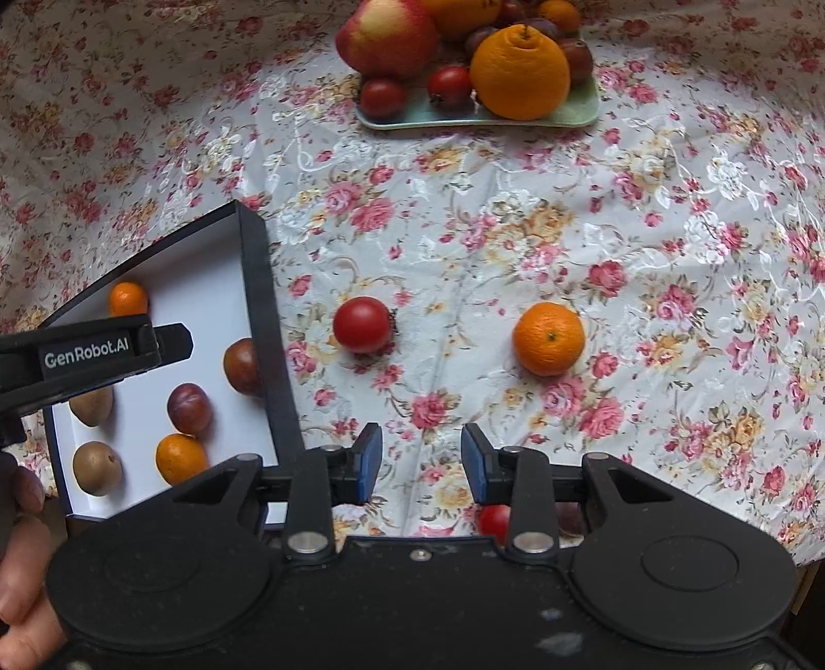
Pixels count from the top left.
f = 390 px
Prompt: Would pushing the loose tomato at (361, 324) away from the loose tangerine at (548, 338) send it rightward in this image?
Response: no

Prompt: Excluding the object nearer the left edge of the view, which one remains, the loose tangerine at (548, 338) or the loose tomato at (361, 324)?
Response: the loose tangerine

